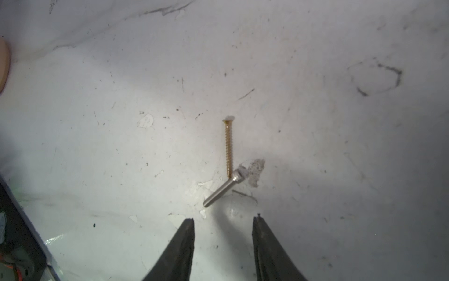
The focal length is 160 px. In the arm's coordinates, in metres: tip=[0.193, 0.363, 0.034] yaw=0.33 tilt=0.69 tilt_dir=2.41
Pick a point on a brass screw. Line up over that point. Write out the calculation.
Brass screw: pixel (228, 122)
Where the gripper would land: (228, 216)
Gap right in the picture ≈ 0.002 m
Gap up in the picture ≈ 0.061 m
Picture right, in the arm's axes = (cos(yaw), sin(yaw)) = (cos(0.33), sin(0.33)) = (0.946, 0.324)
Picture up, in the arm's axes = (-sin(yaw), cos(yaw)) = (-0.324, 0.946)
Move = gap right · picture right + gap up · picture up = 0.002 · (0.946, 0.324) + 0.061 · (-0.324, 0.946) = (-0.018, 0.058) m
Goal = tip + move = (0.193, 0.363) + (-0.018, 0.058) = (0.175, 0.421) m
Distance to move = √((-0.018)² + 0.058²) = 0.061 m
Lined up before moving (within 0.02 m)? 0.061 ≥ 0.02, so no
